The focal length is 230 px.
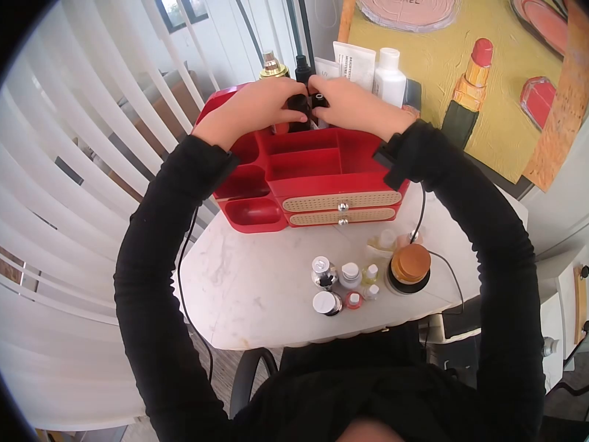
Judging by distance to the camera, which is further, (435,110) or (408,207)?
(435,110)

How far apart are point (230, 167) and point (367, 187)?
8.15 inches

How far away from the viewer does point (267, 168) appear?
33.7 centimetres

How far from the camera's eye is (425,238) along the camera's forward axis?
0.41 meters

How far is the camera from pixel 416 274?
11.71 inches

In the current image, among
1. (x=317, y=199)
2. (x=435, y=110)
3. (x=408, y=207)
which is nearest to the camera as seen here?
(x=317, y=199)

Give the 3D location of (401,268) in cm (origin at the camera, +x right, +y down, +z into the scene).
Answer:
(16.1, 7.1, 30.6)

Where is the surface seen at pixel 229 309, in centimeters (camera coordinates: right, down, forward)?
(-13.9, 18.1, 43.2)

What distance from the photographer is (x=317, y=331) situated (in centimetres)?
38.7

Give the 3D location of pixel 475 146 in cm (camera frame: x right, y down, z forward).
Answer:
(62.1, -27.7, 56.9)

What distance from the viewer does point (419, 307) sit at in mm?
367

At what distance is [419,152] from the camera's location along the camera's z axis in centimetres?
20.0

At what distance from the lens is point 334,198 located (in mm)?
357

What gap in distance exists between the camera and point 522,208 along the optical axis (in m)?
0.37

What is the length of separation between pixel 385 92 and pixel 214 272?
1.571 ft

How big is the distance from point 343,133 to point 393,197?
5.21 inches

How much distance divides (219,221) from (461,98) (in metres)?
0.85

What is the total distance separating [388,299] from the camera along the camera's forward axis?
0.37 m

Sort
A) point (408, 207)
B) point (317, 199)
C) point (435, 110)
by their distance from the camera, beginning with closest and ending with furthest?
point (317, 199) < point (408, 207) < point (435, 110)

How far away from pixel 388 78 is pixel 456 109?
21.21 inches

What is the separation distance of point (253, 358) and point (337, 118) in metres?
0.53
